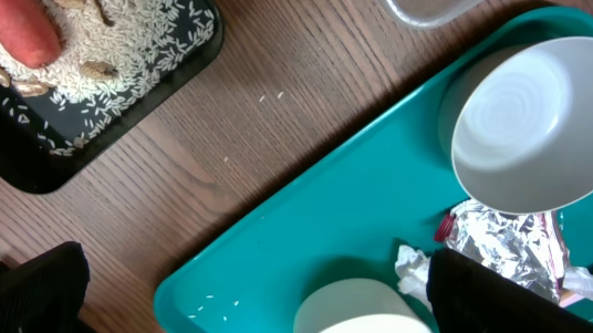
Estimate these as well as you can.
**In standard image coordinates, is the x value of the carrot greater than half the image width? Answer in JSON.**
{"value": "no"}

**Viewing the camera frame through a mirror by mistake, on which side of the gripper would the carrot seem to be, left or right? Answer in JSON.**
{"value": "right"}

